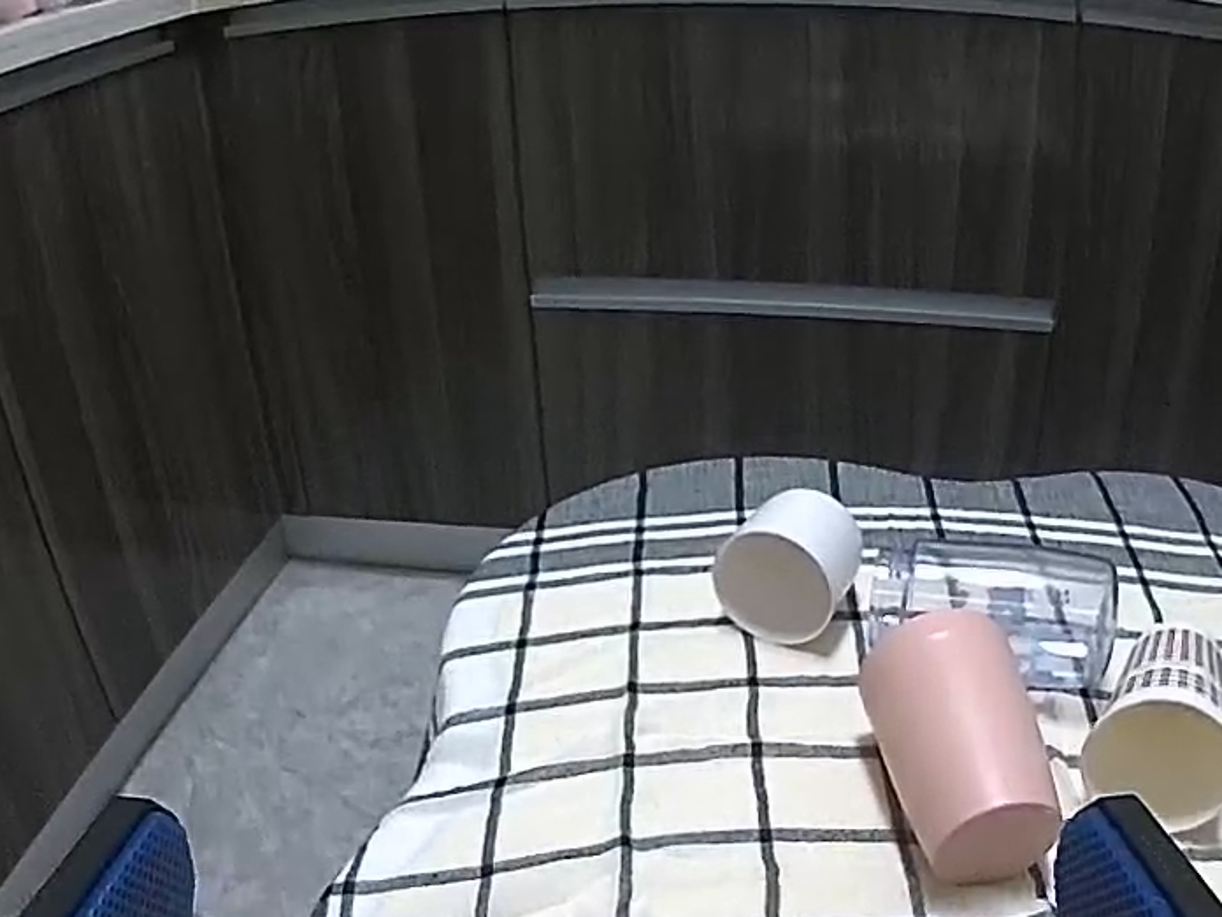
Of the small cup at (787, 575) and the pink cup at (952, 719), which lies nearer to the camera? pink cup
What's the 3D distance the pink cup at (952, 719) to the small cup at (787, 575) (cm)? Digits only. 14.4
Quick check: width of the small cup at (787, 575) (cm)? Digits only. 8.6
